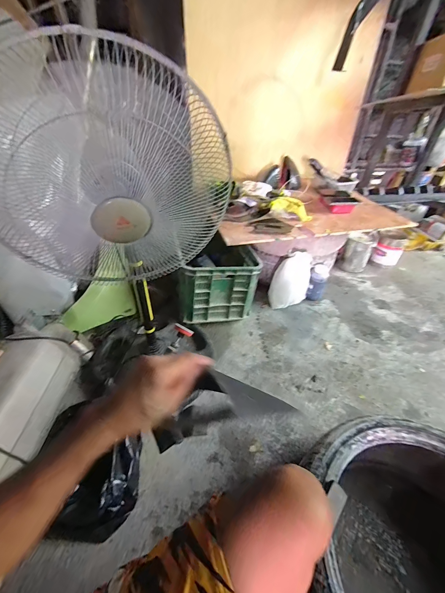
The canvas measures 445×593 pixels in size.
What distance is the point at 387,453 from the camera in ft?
2.914

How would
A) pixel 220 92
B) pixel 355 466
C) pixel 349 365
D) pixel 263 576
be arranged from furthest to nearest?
pixel 220 92 > pixel 349 365 > pixel 355 466 > pixel 263 576

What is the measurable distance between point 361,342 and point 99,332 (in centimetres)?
124.6

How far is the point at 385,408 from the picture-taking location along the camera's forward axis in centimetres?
95.1

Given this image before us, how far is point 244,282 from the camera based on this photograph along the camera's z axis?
3.731 ft

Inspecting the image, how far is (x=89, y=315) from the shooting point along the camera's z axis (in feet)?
3.864

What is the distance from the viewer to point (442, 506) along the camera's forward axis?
2.326ft

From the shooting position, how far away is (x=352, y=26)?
1.186 metres

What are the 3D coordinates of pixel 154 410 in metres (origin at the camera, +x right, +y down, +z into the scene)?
(-0.081, 0.136, 0.311)

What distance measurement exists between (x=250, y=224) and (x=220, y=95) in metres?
0.936

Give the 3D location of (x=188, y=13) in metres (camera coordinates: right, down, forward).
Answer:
(-0.164, -1.348, 1.241)

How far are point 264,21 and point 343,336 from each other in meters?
1.672

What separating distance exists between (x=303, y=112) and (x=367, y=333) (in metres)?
1.419

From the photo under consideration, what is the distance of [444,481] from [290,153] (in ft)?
6.121

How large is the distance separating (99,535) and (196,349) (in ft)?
2.079

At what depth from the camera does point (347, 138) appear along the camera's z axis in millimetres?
2002

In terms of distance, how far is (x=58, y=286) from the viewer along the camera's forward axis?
1.092 meters

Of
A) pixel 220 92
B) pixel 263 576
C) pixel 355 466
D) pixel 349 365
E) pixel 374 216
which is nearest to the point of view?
pixel 263 576

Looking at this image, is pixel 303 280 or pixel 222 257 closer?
pixel 303 280

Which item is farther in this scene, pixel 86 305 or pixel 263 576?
pixel 86 305

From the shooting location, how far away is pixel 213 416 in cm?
90.7

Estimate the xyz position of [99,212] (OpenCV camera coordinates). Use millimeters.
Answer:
(-221, -151, 469)

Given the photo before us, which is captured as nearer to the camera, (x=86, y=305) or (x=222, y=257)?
(x=86, y=305)
